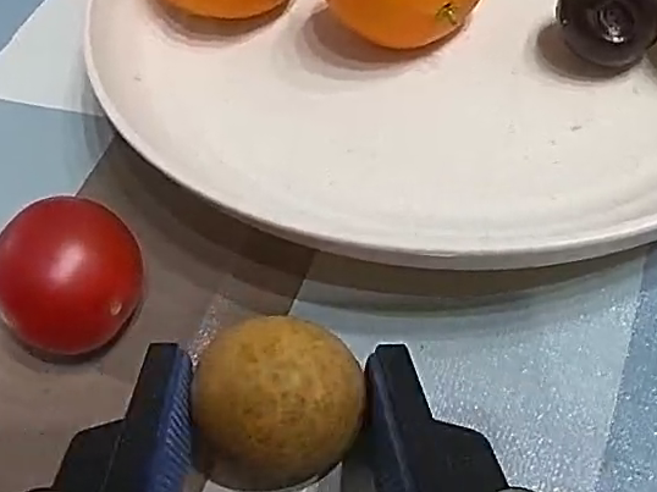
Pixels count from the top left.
To pan the camera from the dark purple round fruit near 616,0 toward the red tomato near 66,265, which way should it not turn, right or left?
right
If you stood in front of the camera, facing it, which way, right or left, would you turn your head to look straight at the cream plate near 486,149?
left
A hand reaching in from which edge of the photo is less likely to knock the red tomato near 66,265, left or right?
right
